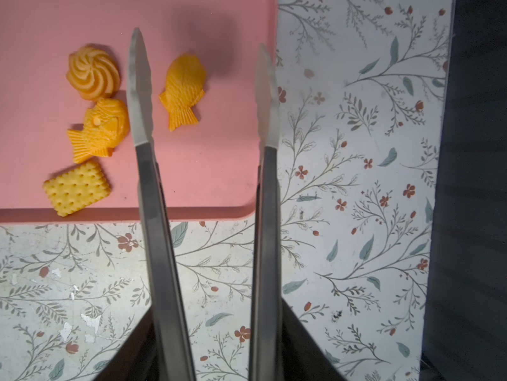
Determine the axial distance between the fingertips and the pink tray near <26, 32>.
=> ~5.7 in.
What would it take, sideways and vertically, for the arm to point at the pink tray near <26, 32>?
=> Left 6.4 in, then up 4.5 in.
